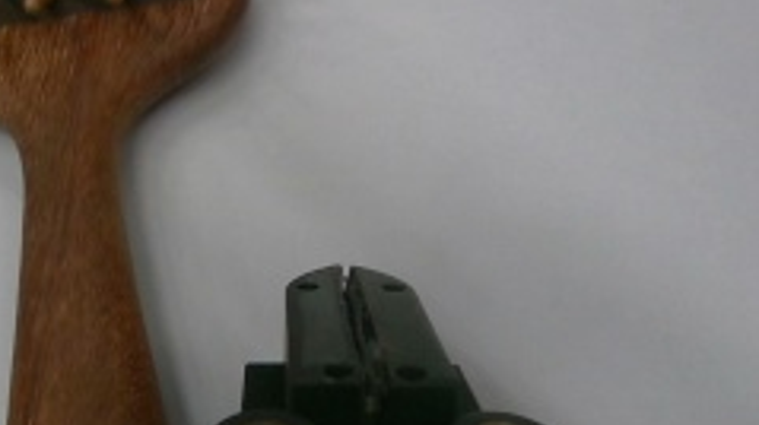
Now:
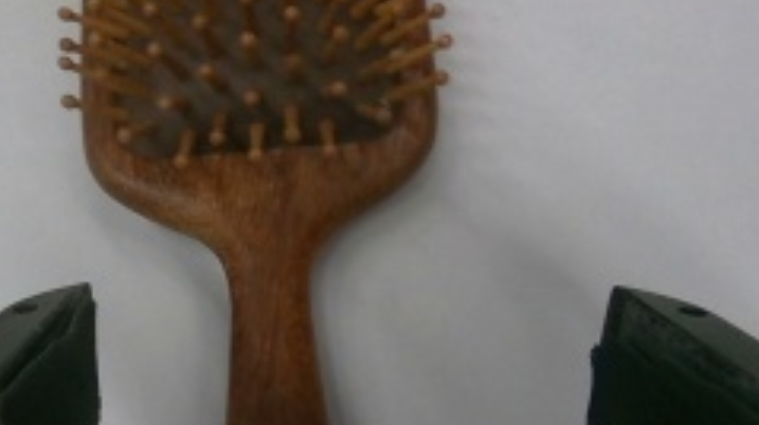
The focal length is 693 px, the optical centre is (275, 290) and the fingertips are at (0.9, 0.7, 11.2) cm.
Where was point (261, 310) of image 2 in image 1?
[53, 180]
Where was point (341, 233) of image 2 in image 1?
[158, 114]
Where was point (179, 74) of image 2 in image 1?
out of view
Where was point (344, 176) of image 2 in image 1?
[147, 38]
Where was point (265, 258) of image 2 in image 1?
[58, 126]
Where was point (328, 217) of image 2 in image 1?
[131, 83]
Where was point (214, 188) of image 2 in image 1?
[1, 60]
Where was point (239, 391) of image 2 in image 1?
[30, 269]
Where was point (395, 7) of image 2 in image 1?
out of view
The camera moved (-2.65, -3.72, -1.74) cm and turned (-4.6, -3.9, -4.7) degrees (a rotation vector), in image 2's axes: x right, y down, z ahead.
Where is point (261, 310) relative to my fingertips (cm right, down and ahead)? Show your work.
Same point in image 1: (53, 180)
Lens distortion: small
Without the rotation = (53, 180) rotated by (4.6, 3.9, 4.7) degrees = (113, 109)
Disparity in y = 109 - 310 = -201 px
Pixels from centre = 109 - 290 = -181 px
Depth = (focal length * move down - pixels from centre * move ahead) / disparity = (693 * (-3.72) - (-181) * (-1.74)) / (-201) = (-2577.96 - 314.94) / (-201) = -2892.9 / (-201) = 14.4 cm
Right of the camera = (x - centre x) * depth / focal length = (261 - 275) * 14.4 / 693 = -0.3 cm
Down from the camera = (y - centre y) * depth / focal length = (310 - 290) * 14.4 / 693 = 0.4 cm
Offset = (right, down, depth) - fingertips = (-0.3, 0.4, 14.4) - (0.9, 0.7, 11.2) = (-1.2, -0.3, 3.2) cm
Would closing now pinch that exact spot? no
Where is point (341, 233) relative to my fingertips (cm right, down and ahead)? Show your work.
Same point in image 1: (158, 114)
Lens distortion: small
Without the rotation = (158, 114) rotated by (4.6, 3.9, 4.7) degrees = (221, 48)
Disparity in y = 48 - 233 = -185 px
Pixels from centre = 48 - 290 = -242 px
Depth = (focal length * move down - pixels from centre * move ahead) / disparity = (693 * (-3.72) - (-242) * (-1.74)) / (-185) = (-2577.96 - 421.08) / (-185) = -2999.04 / (-185) = 16.2 cm
Right of the camera = (x - centre x) * depth / focal length = (341 - 275) * 16.2 / 693 = 1.5 cm
Down from the camera = (y - centre y) * depth / focal length = (233 - 290) * 16.2 / 693 = -1.3 cm
Offset = (right, down, depth) - fingertips = (1.5, -1.3, 16.2) - (0.9, 0.7, 11.2) = (0.6, -2.0, 5.0) cm
Would closing now pinch that exact spot? no
